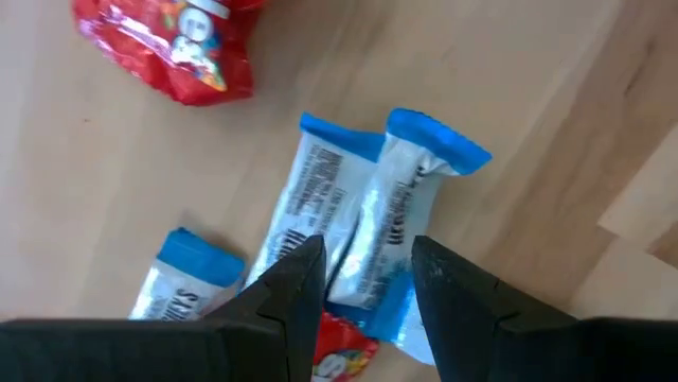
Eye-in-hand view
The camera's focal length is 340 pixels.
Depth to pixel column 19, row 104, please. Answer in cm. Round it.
About 14 cm
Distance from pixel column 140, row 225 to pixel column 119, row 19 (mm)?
About 80 mm
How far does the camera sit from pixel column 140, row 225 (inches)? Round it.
About 6 in
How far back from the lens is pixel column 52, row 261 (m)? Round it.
About 0.15 m
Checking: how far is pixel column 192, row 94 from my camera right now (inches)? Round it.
About 5 in
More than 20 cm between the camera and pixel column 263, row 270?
No
